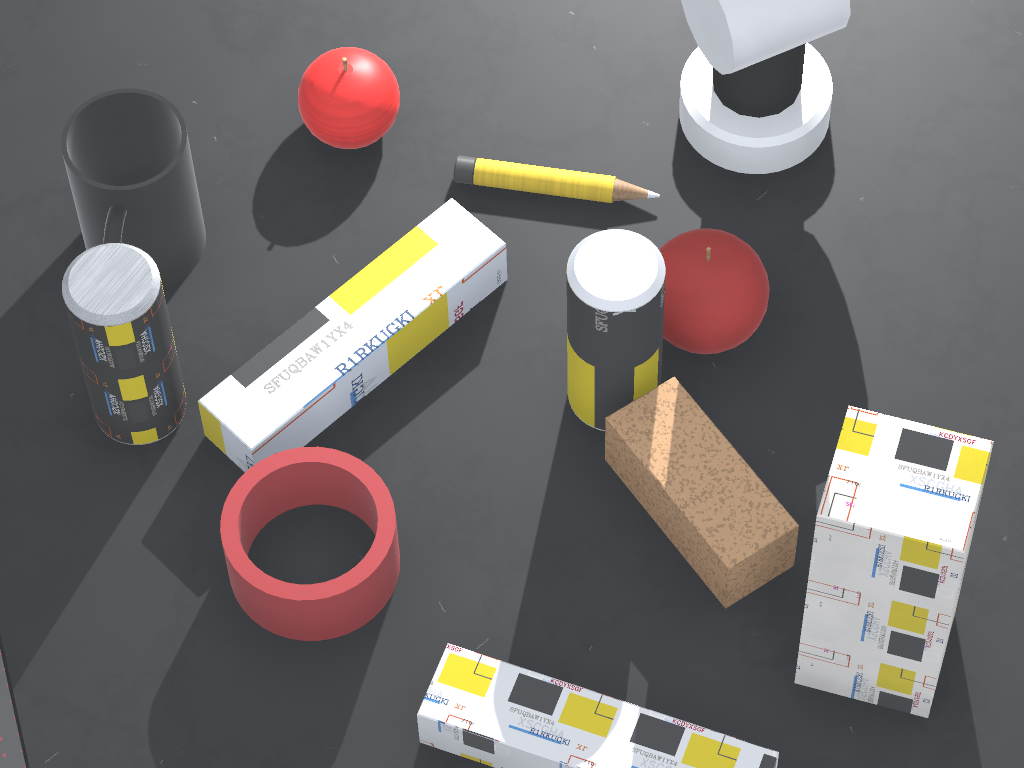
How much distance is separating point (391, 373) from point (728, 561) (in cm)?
24.3

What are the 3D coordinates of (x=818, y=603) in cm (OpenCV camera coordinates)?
(15.7, 11.3, 156.7)

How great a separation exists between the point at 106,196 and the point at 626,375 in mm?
309

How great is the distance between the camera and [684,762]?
1590 millimetres

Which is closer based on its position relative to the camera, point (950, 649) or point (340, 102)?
point (950, 649)

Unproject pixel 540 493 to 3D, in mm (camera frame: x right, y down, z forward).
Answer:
(16, 62, 1717)

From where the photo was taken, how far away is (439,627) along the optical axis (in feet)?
5.492

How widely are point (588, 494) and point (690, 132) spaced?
0.248 m

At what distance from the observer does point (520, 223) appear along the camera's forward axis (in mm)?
1813

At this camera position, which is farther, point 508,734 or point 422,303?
point 422,303

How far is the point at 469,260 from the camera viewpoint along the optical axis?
1.753 metres

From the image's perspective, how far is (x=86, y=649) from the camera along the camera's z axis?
5.483 feet

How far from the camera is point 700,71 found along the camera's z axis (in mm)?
1826

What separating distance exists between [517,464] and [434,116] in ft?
0.819

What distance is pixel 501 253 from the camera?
5.786ft

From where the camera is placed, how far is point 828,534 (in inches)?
59.24

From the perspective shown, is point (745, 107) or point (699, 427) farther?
point (745, 107)
